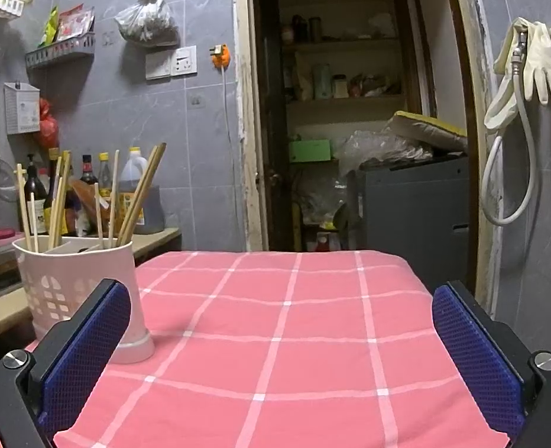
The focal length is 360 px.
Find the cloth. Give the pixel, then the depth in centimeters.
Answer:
(281,374), 33.6 centimeters

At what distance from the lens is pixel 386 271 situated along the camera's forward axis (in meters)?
0.560

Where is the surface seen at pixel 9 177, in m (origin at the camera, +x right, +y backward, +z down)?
(-0.863, -0.944, -0.121)

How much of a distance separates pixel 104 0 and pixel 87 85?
0.314 metres

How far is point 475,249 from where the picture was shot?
3.477 ft

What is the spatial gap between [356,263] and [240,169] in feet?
1.767

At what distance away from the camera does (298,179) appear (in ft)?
7.526

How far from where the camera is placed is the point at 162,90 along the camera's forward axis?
1025mm

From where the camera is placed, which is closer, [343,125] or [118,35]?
[118,35]

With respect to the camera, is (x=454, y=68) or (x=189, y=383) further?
(x=454, y=68)

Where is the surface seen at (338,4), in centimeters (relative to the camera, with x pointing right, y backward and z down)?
(42.5, -207.4, -144.4)

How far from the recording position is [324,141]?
6.980ft

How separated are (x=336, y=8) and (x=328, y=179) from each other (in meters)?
1.151

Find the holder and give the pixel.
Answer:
(83, 291)

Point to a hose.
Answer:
(519, 93)

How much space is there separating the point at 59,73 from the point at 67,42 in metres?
0.187

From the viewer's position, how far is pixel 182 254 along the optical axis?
0.751 meters

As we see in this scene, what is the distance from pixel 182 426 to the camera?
0.847 feet

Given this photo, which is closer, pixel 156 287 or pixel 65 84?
pixel 156 287

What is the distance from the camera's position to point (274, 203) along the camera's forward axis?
1.756m

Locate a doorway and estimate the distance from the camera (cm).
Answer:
[352,78], 217.1 cm
